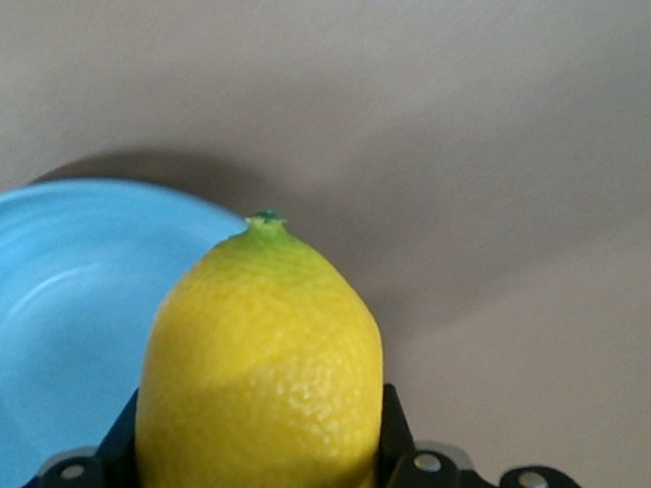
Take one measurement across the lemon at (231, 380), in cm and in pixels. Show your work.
Physical size: about 5.3 cm
Endpoints: (141, 380), (382, 380)
Apparent size = 382 - 141 = 241 px
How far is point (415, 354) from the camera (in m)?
0.245
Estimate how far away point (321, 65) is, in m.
0.209
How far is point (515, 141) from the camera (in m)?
0.217
